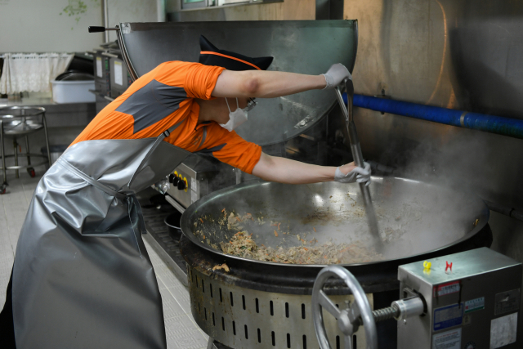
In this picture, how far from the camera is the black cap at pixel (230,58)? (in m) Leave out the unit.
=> 2.6
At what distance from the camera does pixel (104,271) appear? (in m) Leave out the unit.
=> 2.7
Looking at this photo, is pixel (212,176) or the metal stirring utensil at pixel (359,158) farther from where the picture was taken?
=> pixel (212,176)
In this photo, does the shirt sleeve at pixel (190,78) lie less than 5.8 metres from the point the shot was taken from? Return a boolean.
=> True
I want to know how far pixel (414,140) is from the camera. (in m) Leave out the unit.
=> 3.3
